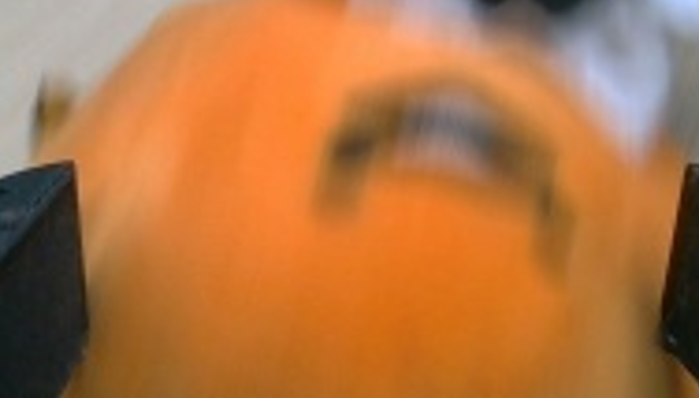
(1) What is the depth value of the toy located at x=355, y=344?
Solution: 9.7cm
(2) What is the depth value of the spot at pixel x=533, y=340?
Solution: 9.9cm
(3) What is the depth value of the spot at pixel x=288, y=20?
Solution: 11.9cm
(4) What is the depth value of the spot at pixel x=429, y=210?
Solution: 10.4cm
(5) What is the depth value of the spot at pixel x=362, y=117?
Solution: 11.0cm
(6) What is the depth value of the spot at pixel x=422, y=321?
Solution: 9.7cm
